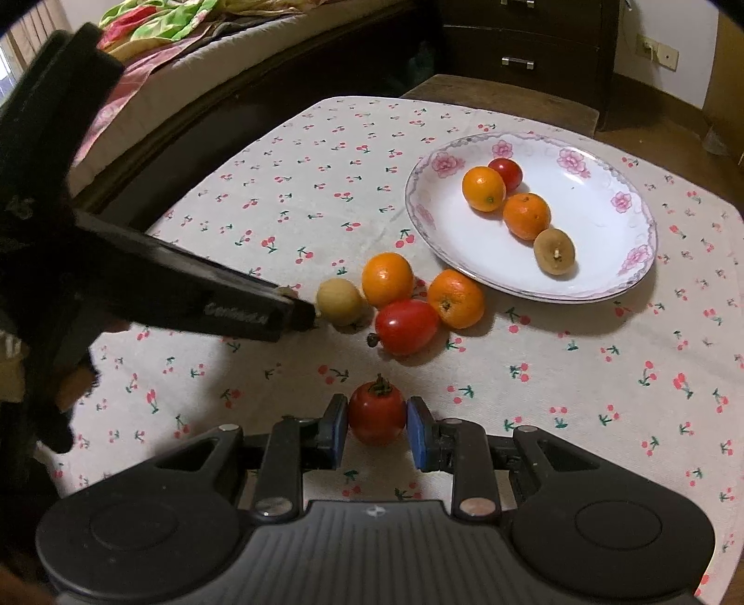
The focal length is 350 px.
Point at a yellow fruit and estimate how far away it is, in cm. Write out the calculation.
Location: (339, 302)
Endpoints: (326, 280), (351, 324)
Apparent size = sqrt((351 - 326)^2 + (324 - 280)^2) = 51 px
Real size: about 3.1 cm
Distance = focal length * real size / apparent size = 350 * 3.1 / 51 = 21.3 cm
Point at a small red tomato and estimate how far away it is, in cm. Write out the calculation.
Location: (376, 412)
Endpoints: (355, 435), (399, 390)
Apparent size = sqrt((399 - 355)^2 + (435 - 390)^2) = 63 px
Real size: about 2.6 cm
Distance = focal length * real size / apparent size = 350 * 2.6 / 63 = 14.4 cm
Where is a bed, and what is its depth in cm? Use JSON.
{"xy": [186, 56], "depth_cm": 29.6}
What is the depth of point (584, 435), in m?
0.156
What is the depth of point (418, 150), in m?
0.318
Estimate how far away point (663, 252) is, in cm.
20.2
